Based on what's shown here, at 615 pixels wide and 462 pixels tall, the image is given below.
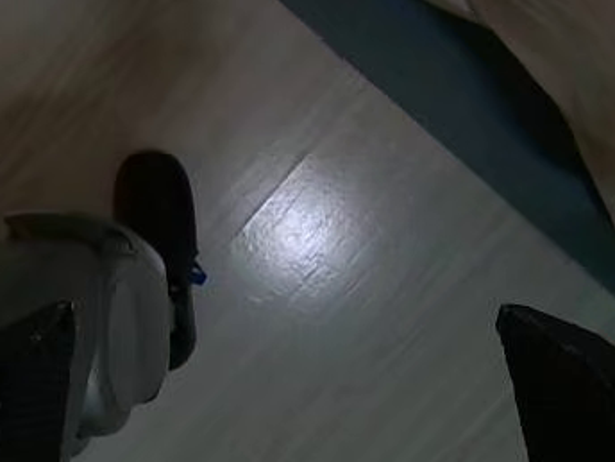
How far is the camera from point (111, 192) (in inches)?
24.21

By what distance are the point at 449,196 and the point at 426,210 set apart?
0.078 ft

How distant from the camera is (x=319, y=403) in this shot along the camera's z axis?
2.226 ft

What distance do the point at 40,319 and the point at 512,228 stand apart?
611 millimetres

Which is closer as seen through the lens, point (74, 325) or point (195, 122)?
point (74, 325)

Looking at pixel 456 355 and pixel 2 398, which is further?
pixel 456 355

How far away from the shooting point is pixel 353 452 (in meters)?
0.692

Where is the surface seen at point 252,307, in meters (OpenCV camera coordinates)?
(-0.050, 0.069, 0.655)

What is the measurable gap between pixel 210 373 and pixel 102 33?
31.5cm

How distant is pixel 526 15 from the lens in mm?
371

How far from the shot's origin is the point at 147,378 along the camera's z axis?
12.90 inches

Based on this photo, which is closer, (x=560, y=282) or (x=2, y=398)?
(x=2, y=398)

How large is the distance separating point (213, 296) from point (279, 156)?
139 mm

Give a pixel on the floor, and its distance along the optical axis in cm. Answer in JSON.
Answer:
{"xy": [336, 421], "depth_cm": 68.4}

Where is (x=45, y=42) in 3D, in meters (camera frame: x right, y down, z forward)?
(-0.219, -0.158, 0.587)

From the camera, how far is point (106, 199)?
24.23 inches

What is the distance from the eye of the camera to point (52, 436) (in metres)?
0.097

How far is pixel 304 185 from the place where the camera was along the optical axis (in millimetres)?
642
